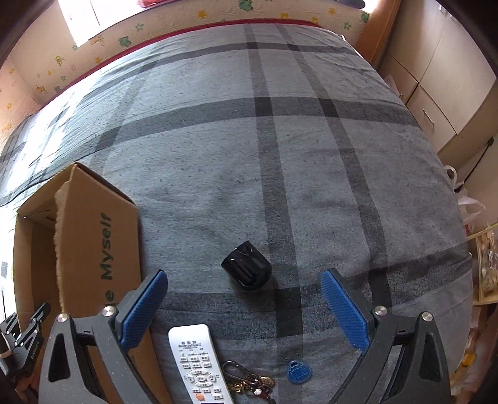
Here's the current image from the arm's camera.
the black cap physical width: 4.4 cm
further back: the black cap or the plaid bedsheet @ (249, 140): the plaid bedsheet
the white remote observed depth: 14.8 cm
